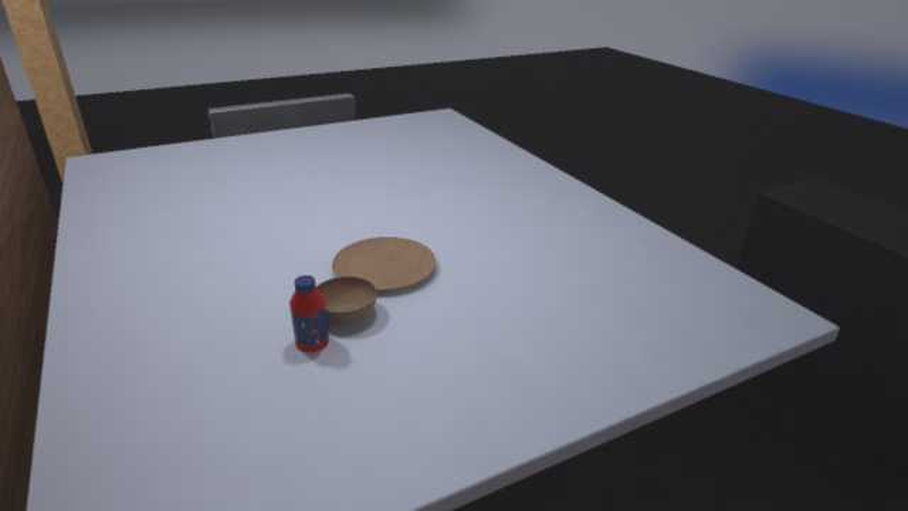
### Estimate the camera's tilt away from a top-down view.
60°.

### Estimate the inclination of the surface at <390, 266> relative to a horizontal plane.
0°.

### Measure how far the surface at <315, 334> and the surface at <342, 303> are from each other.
13 cm.

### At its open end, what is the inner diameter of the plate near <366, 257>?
19 cm.

